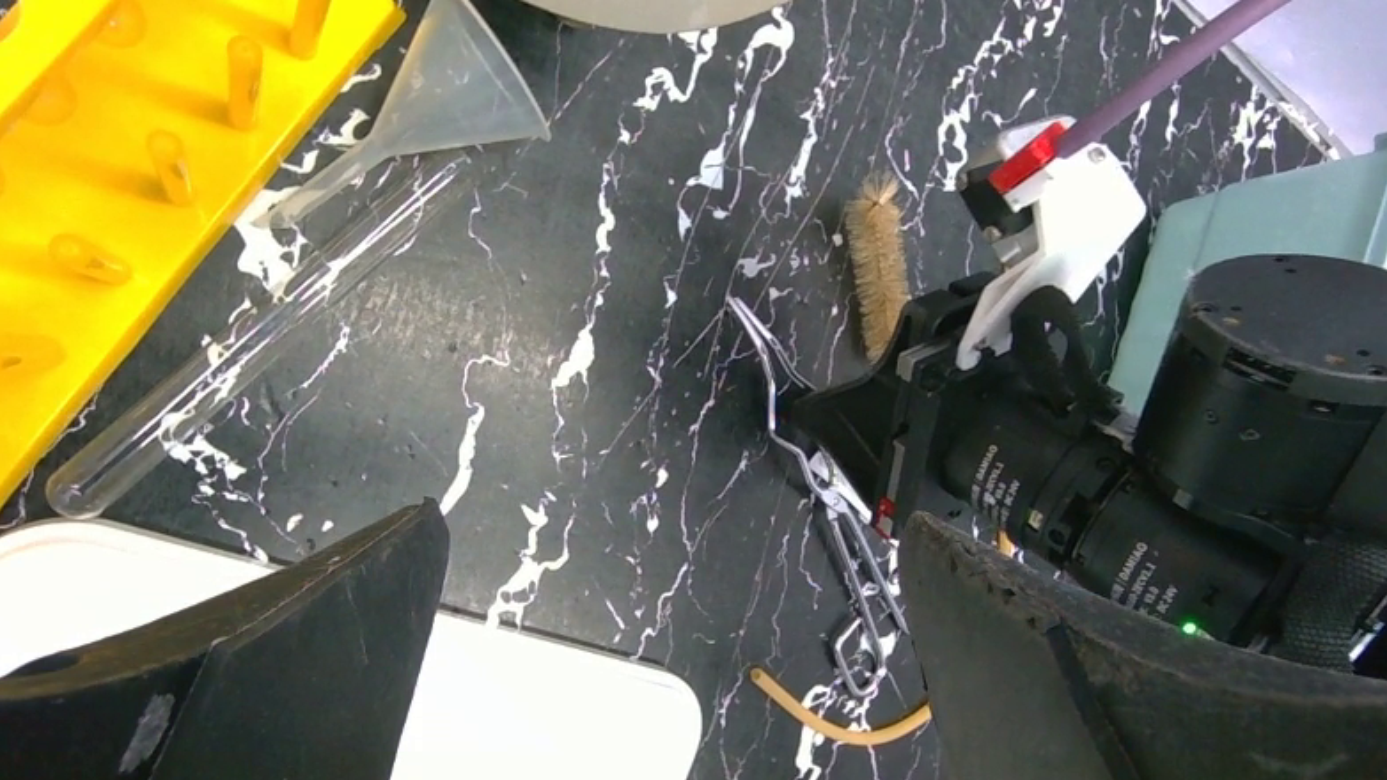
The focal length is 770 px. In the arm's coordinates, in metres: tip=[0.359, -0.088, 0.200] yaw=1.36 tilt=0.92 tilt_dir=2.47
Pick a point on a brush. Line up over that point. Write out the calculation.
Brush: pixel (871, 217)
Where the gripper would land: (442, 442)
Error right in the image ≈ 0.200 m
Error up in the image ≈ 0.102 m
Image right, in the arm's axes = (cos(yaw), sin(yaw)) = (cos(1.36), sin(1.36)) = (0.209, 0.978)
Image up, in the arm's axes = (-sin(yaw), cos(yaw)) = (-0.978, 0.209)
Move = error right × image right + error up × image up = 0.200 × (0.209, 0.978) + 0.102 × (-0.978, 0.209) = (-0.058, 0.217) m
New position = tip + move = (0.359, -0.088) + (-0.058, 0.217) = (0.301, 0.129) m
Length of the move = √((-0.058)² + 0.217²) = 0.225 m
Already lined up (within 0.02 m)? 0.225 ≥ 0.02, so no
